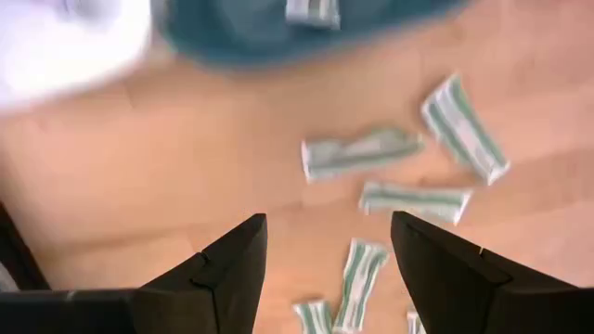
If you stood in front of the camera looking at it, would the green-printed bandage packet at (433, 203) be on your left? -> yes
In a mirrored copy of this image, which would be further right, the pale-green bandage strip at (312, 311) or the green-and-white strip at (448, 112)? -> the pale-green bandage strip
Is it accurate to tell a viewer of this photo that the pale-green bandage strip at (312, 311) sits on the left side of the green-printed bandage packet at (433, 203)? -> yes
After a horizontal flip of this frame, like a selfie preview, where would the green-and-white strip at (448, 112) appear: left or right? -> left
